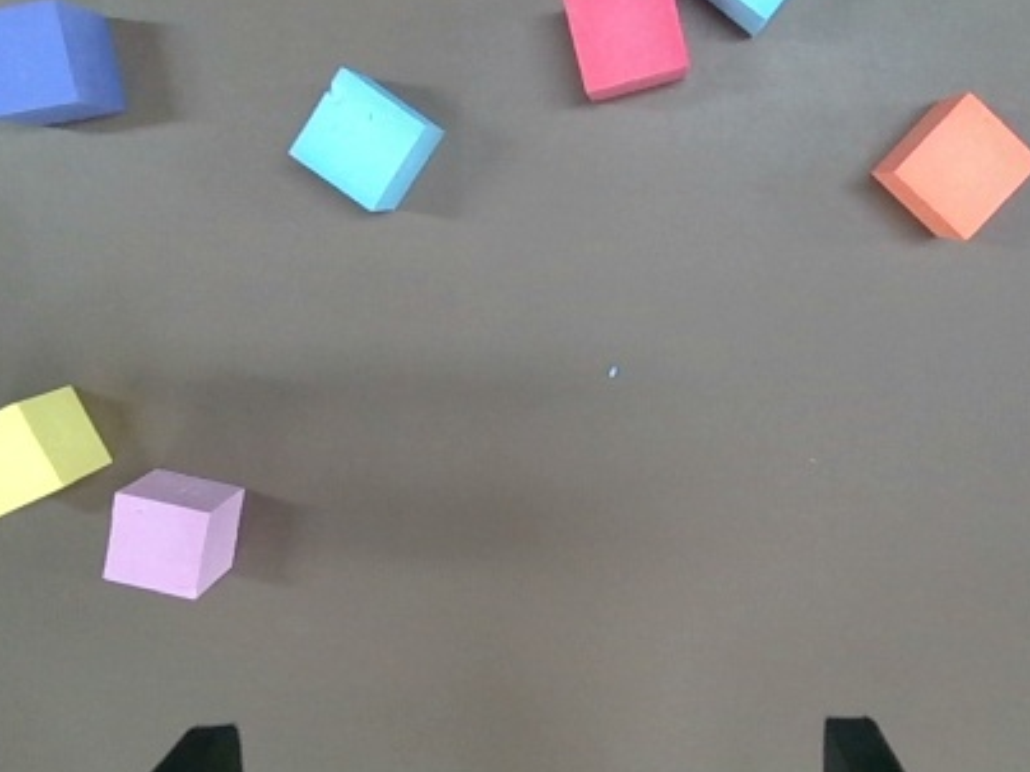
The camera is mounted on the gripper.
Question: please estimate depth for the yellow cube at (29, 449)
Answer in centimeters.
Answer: 61.2 centimeters

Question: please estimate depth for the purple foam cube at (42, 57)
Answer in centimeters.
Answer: 57.5 centimeters

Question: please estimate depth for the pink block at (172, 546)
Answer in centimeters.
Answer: 62.5 centimeters

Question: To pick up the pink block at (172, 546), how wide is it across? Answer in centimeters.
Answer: 7.9 centimeters

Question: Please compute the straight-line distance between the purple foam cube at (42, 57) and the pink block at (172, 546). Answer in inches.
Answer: 12.0 inches

